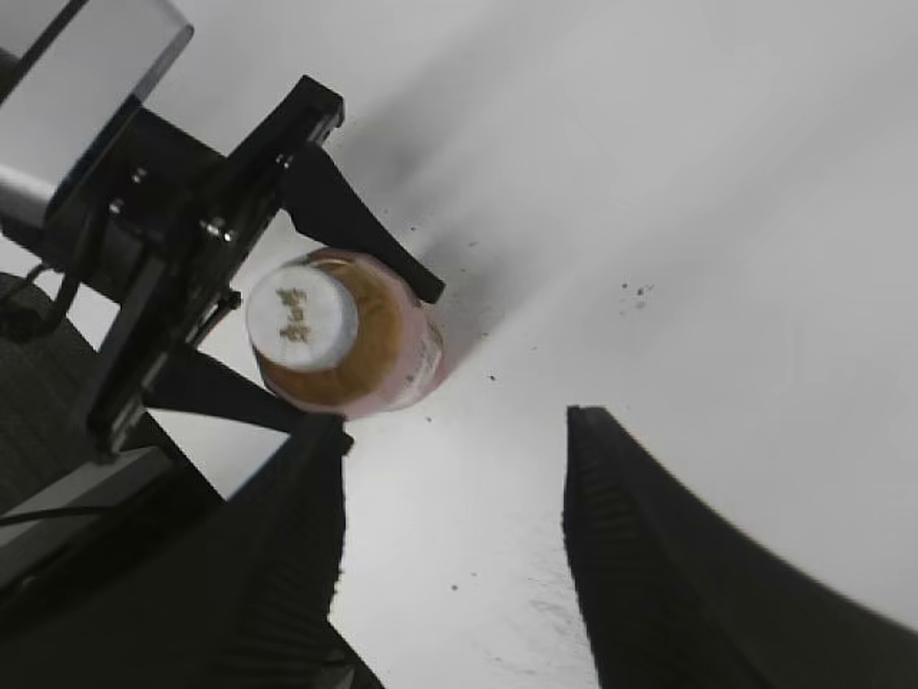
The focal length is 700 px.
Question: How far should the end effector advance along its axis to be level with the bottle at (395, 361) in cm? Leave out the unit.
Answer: 10.3

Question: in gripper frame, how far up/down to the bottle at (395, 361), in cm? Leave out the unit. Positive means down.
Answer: 3.4

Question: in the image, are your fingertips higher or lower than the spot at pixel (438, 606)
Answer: Higher.

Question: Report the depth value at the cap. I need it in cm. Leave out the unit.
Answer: 19.7

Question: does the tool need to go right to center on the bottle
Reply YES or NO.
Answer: NO.

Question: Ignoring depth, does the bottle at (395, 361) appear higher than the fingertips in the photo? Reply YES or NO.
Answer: YES.

